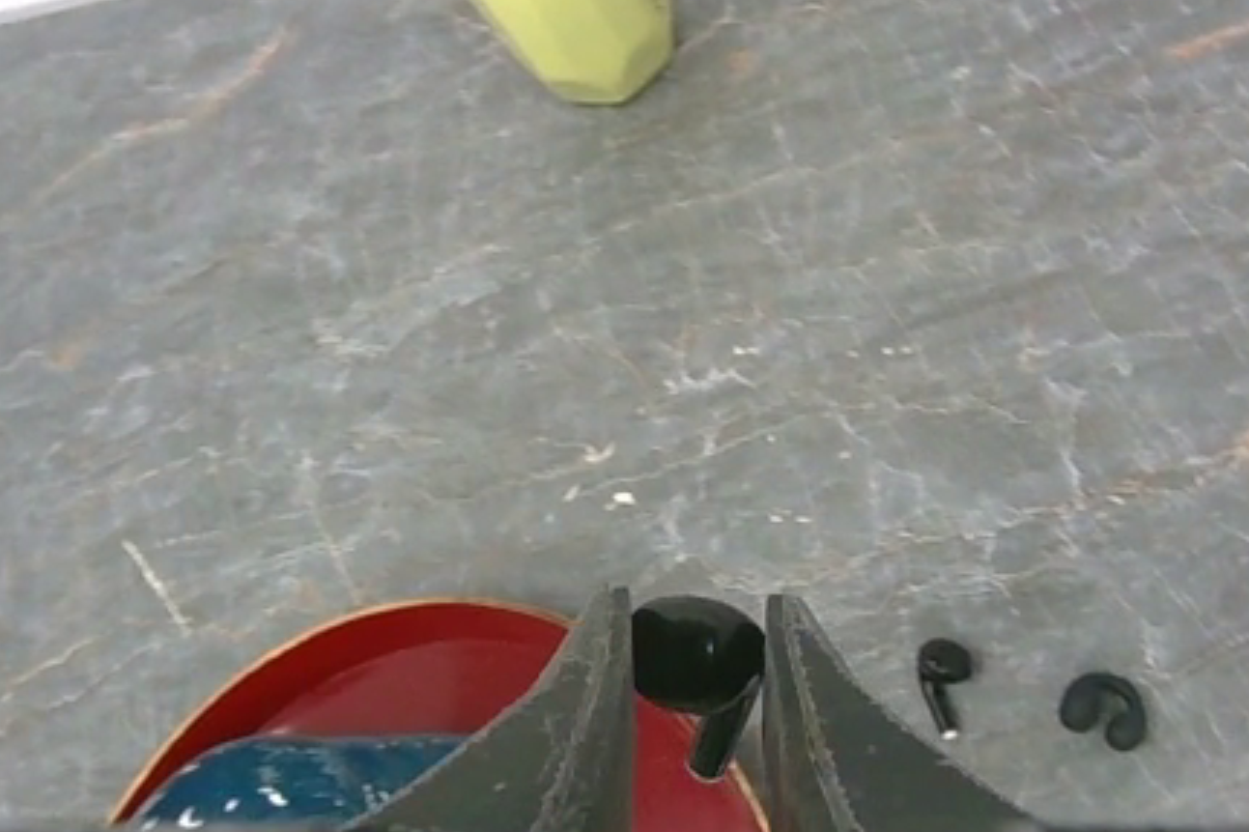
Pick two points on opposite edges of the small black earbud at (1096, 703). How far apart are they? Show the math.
True span ~ 2.6 cm
Edge pixels: (1065, 690), (1145, 724)
Span in the image = sqrt((1145 - 1065)**2 + (724 - 690)**2) = 87 px
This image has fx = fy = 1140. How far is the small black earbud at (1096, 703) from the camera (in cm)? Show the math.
Distance = focal length * true span / span in the image = 1140 * 2.6 / 87 = 34.1 cm
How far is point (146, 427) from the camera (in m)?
0.555
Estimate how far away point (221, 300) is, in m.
0.572
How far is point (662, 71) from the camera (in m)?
0.530
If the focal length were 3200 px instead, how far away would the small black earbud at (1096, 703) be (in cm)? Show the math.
Distance = focal length * true span / span in the image = 3200 * 2.6 / 87 = 95.6 cm
